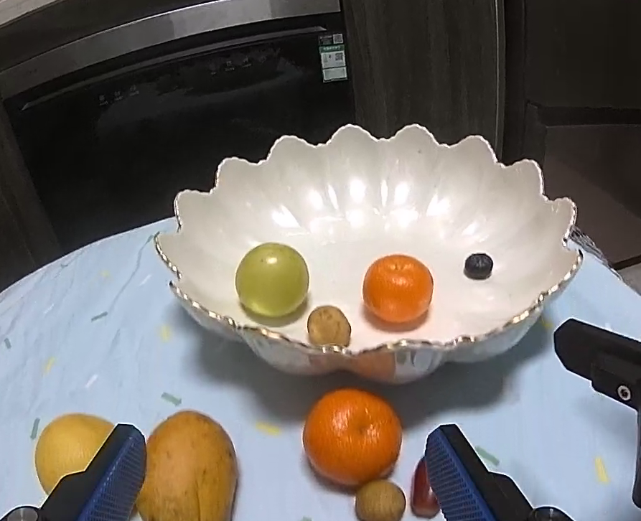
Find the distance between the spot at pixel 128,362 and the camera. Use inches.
10.9 in.
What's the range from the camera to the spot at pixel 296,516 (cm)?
18.4 cm.
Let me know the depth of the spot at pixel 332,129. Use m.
0.777 m.
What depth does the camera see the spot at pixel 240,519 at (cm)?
18.3 cm.
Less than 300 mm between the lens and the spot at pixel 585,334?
Yes.
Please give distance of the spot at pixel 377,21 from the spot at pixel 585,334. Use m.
0.715 m.
